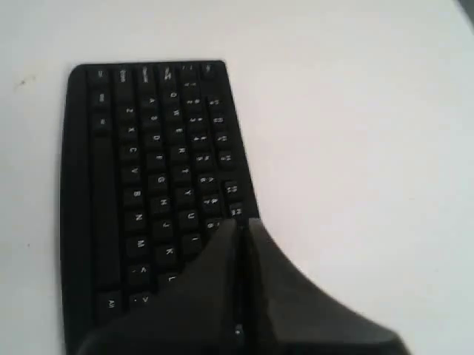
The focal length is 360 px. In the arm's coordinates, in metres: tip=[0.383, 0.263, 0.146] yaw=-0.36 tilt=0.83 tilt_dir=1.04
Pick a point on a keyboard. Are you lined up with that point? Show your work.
Keyboard: at (155, 168)
Where the gripper would land if lowered straight down: (191, 307)
Gap right in the picture ≈ -0.037 m
Gap up in the picture ≈ 0.100 m
Picture right, in the arm's axes = (cos(yaw), sin(yaw)) = (cos(-0.36), sin(-0.36)) = (0.936, -0.352)
Picture up, in the arm's axes = (-sin(yaw), cos(yaw)) = (0.352, 0.936)
Move = gap right · picture right + gap up · picture up = -0.037 · (0.936, -0.352) + 0.100 · (0.352, 0.936) = (0.001, 0.107) m
New position = tip + move = (0.383, 0.263) + (0.001, 0.107) = (0.384, 0.370) m
Distance to move = √(0.001² + 0.107²) = 0.107 m
Lined up (within 0.02 m)? 0.107 ≥ 0.02, so no
